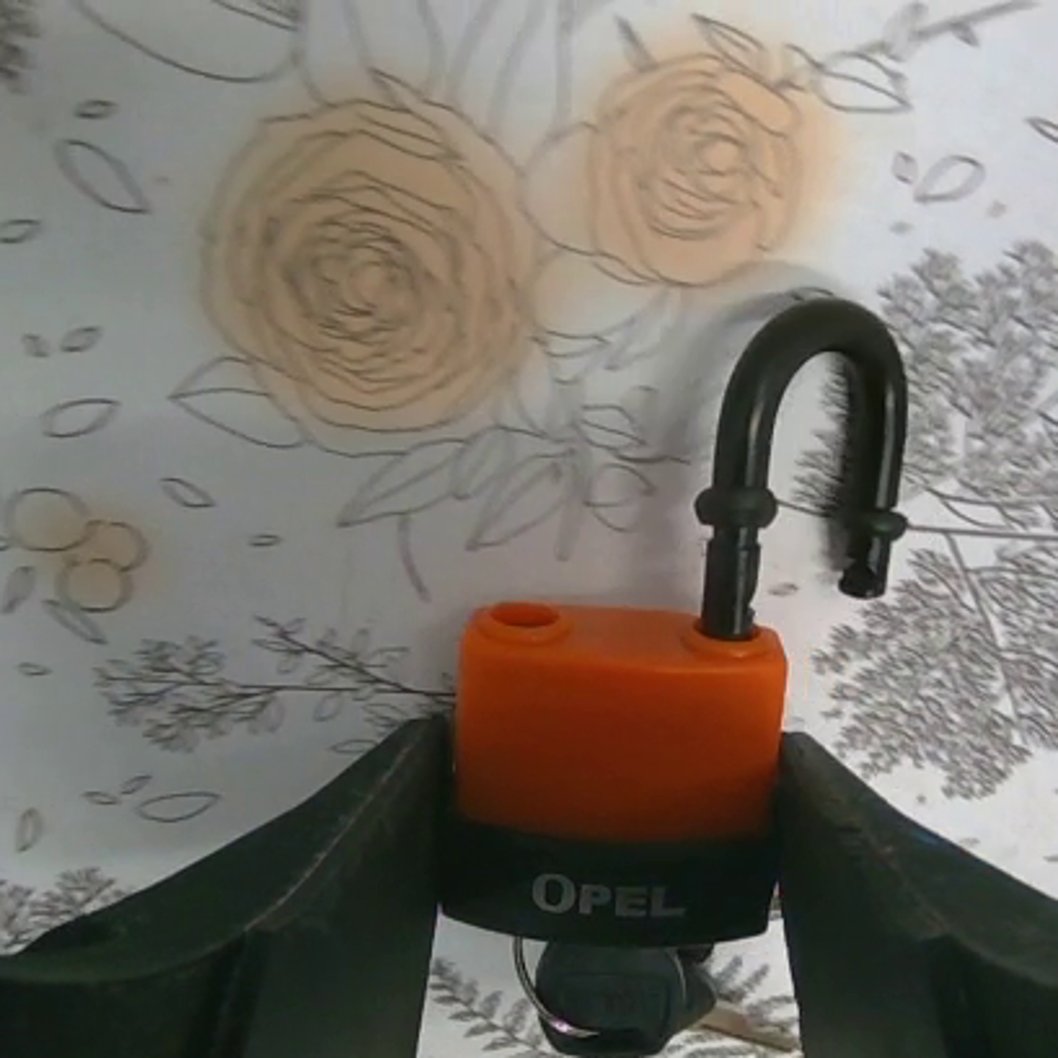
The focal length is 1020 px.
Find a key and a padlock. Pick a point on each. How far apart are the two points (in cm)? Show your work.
Key: at (619, 1002), depth ≈ 15.1 cm
Padlock: at (619, 730), depth ≈ 12.7 cm
Offset across the image ≈ 4.3 cm
Depth offset = 15.1 - 12.7 = 2.4 cm
Straight-line distance = sqrt(offset across the image^2 + depth offset^2) = sqrt(4.3^2 + 2.4^2) = 4.9 cm
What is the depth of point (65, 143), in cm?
11.0
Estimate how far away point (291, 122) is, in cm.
11.3
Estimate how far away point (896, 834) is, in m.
0.102
